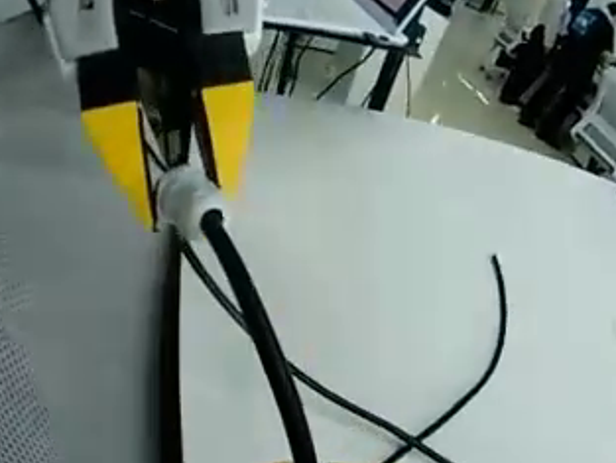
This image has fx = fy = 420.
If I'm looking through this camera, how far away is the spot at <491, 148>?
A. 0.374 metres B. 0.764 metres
B
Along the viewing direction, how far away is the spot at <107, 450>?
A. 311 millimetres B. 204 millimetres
B
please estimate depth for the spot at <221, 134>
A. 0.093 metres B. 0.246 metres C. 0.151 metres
C
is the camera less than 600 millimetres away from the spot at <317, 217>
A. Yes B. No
A
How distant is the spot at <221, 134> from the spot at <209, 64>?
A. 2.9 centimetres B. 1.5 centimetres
A
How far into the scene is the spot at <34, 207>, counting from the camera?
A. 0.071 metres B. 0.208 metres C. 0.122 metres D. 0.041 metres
B
